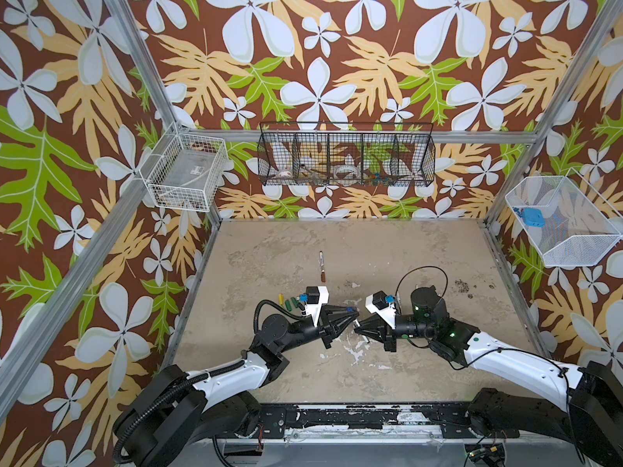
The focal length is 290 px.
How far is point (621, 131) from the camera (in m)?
0.68
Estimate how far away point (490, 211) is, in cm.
122.6
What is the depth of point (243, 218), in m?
1.26
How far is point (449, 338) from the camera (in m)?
0.60
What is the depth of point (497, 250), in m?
1.18
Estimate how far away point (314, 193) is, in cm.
115.7
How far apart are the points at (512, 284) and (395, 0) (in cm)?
98.0
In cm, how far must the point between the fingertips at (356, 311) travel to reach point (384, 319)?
7.7
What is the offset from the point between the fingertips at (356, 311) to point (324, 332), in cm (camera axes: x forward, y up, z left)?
-6.4, -3.3, 7.4
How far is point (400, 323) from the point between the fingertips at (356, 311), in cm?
10.9
